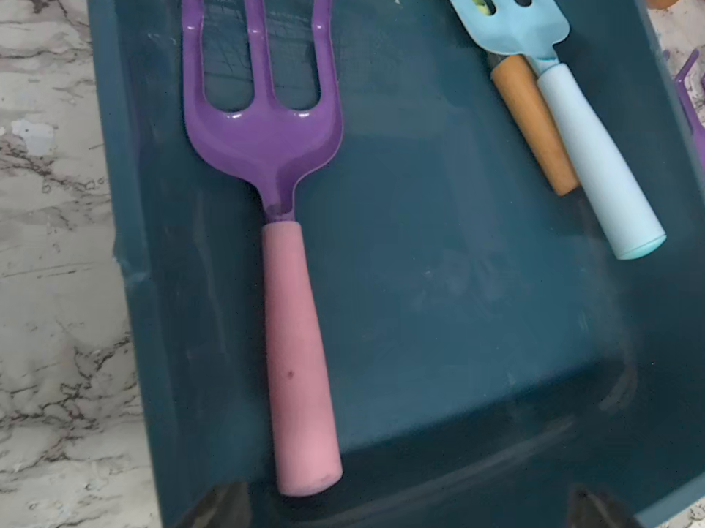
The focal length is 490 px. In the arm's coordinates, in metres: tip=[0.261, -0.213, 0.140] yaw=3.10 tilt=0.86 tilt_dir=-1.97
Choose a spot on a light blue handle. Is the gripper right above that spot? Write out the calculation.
Light blue handle: pixel (624, 213)
Going straight down, the gripper lands at: (303, 457)
Offset right in the image ≈ 0.150 m
Offset up in the image ≈ 0.101 m
Image right, in the arm's axes = (cos(yaw), sin(yaw)) = (cos(3.10), sin(3.10)) = (-0.999, 0.042)
Image up, in the arm's axes = (-sin(yaw), cos(yaw)) = (-0.042, -0.999)
Move = offset right × image right + offset up × image up = 0.150 × (-0.999, 0.042) + 0.101 × (-0.042, -0.999) = (-0.154, -0.095) m
Goal = tip + move = (0.261, -0.213) + (-0.154, -0.095) = (0.107, -0.308) m
Length of the move = √((-0.154)² + (-0.095)²) = 0.181 m
Lined up (within 0.02 m)? 0.181 ≥ 0.02, so no
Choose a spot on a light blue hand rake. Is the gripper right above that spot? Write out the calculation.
Light blue hand rake: pixel (526, 31)
Going straight down, the gripper lands at: (303, 457)
Offset right in the image ≈ 0.113 m
Offset up in the image ≈ 0.205 m
Image right, in the arm's axes = (cos(yaw), sin(yaw)) = (cos(3.10), sin(3.10)) = (-0.999, 0.042)
Image up, in the arm's axes = (-sin(yaw), cos(yaw)) = (-0.042, -0.999)
Move = offset right × image right + offset up × image up = 0.113 × (-0.999, 0.042) + 0.205 × (-0.042, -0.999) = (-0.121, -0.200) m
Goal = tip + move = (0.261, -0.213) + (-0.121, -0.200) = (0.140, -0.413) m
Length of the move = √((-0.121)² + (-0.200)²) = 0.234 m
Lined up (within 0.02 m)? 0.234 ≥ 0.02, so no
